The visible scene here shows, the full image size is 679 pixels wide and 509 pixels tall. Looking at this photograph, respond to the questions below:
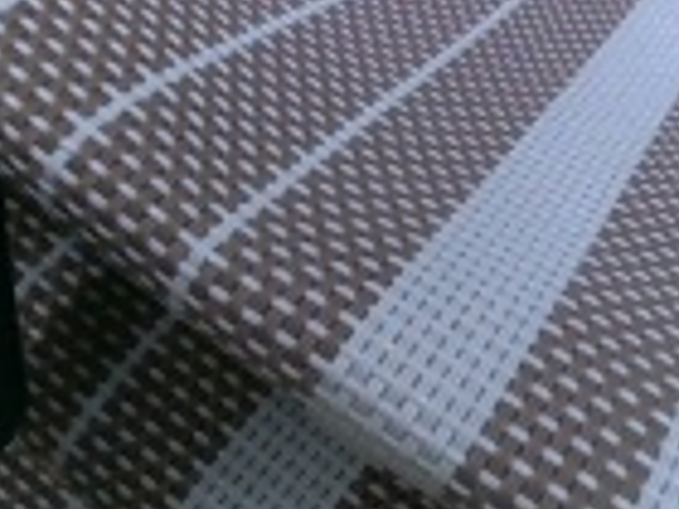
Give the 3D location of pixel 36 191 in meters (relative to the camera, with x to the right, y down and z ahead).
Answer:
(-0.022, -0.005, 0.079)

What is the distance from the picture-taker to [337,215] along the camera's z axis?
7.9cm

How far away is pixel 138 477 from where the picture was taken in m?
0.09

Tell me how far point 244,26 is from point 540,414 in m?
0.04

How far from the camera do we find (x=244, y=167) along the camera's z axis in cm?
8.0

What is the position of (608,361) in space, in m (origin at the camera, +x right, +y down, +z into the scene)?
(0.019, 0.008, 0.075)

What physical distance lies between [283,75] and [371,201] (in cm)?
1.5

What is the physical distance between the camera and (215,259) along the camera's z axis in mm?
75

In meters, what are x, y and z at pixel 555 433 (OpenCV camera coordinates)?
(0.015, 0.012, 0.072)

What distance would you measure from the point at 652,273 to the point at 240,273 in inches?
1.34

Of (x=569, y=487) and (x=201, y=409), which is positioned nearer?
(x=569, y=487)

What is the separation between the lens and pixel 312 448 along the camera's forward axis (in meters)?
0.09

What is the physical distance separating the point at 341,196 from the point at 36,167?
0.88 inches

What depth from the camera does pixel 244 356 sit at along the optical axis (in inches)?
3.00

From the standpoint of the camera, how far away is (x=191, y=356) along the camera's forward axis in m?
0.09

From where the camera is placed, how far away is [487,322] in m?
0.07

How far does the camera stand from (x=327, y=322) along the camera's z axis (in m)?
0.07
